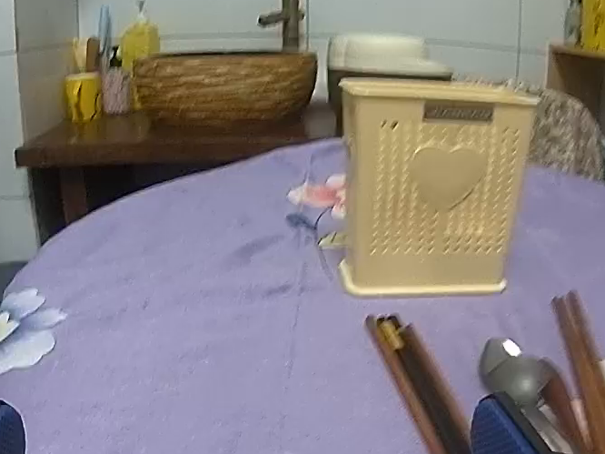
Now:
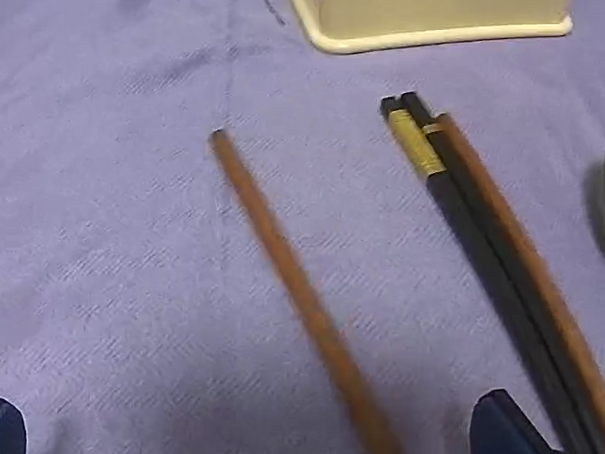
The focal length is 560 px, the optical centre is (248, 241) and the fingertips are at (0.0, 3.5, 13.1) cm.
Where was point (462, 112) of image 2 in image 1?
[421, 325]
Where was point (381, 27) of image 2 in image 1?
[386, 283]
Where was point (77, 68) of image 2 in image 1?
[210, 280]
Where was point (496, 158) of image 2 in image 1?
[434, 348]
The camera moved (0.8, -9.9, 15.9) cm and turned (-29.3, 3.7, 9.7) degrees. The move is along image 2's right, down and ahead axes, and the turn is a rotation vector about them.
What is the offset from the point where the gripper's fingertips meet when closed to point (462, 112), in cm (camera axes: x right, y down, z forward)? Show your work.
Match in image 1: (421, 325)
Lens distortion: too large to triangulate
Depth by eye ≈ 19.5 cm
Right of the camera ≈ 8.0 cm
Down from the camera ≈ -4.8 cm
Offset = (right, down, depth) - fingertips = (8.0, -4.8, 19.5) - (0.0, 3.5, 13.1) = (8.0, -8.3, 6.4) cm
Is that point where the fingertips would close? no
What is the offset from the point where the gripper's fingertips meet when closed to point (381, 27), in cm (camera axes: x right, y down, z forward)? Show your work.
Match in image 1: (386, 283)
Lens distortion: too large to triangulate
Depth by eye ≈ 21.9 cm
Right of the camera ≈ 5.6 cm
Down from the camera ≈ -9.0 cm
Offset = (right, down, depth) - fingertips = (5.6, -9.0, 21.9) - (0.0, 3.5, 13.1) = (5.6, -12.5, 8.8) cm
Is that point where the fingertips would close? no
